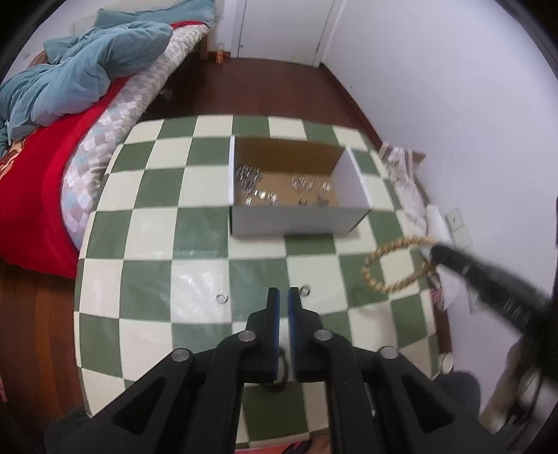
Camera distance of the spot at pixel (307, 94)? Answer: The depth of the spot at pixel (307, 94) is 138.9 centimeters.
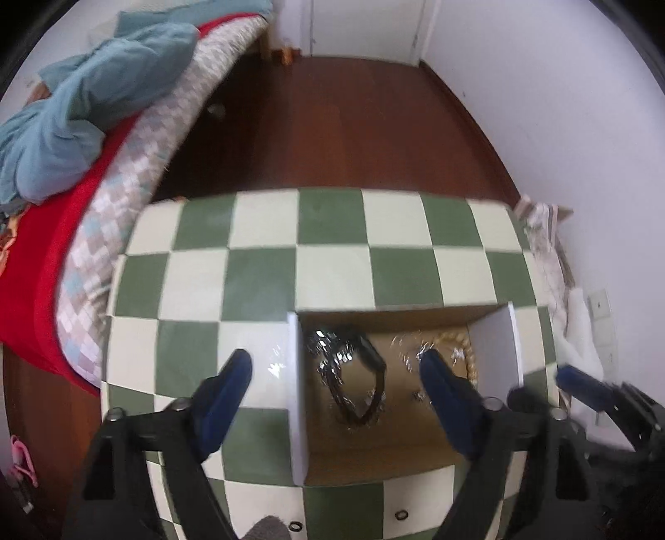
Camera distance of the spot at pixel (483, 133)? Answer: The depth of the spot at pixel (483, 133) is 100.7 centimeters.
